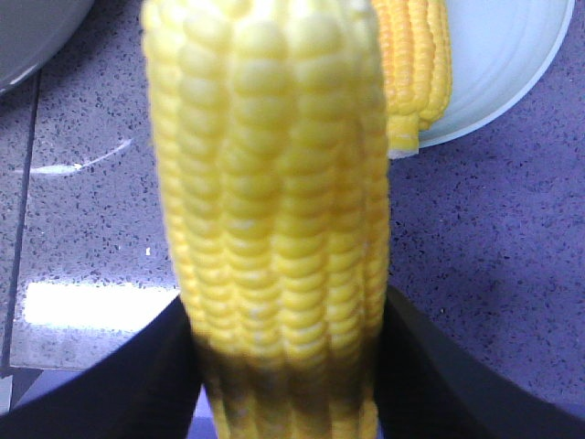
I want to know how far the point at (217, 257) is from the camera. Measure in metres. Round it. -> 0.08 m.
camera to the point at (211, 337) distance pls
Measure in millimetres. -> 91 mm.
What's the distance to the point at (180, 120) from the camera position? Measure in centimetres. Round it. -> 7 cm.
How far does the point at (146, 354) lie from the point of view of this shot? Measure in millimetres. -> 81 mm.
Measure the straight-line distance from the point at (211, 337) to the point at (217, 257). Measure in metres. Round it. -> 0.02 m.
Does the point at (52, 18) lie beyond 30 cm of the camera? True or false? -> False.
